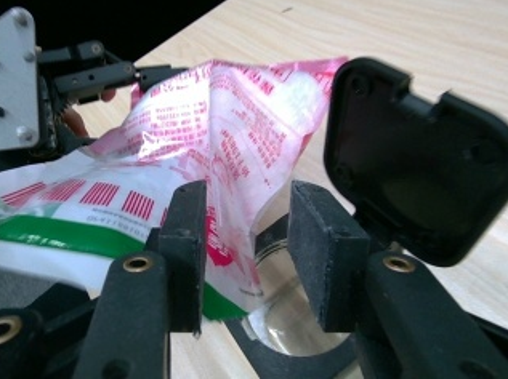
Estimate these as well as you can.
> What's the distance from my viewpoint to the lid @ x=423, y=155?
I'd estimate 12.1 centimetres.
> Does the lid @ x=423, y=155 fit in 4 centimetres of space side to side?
No
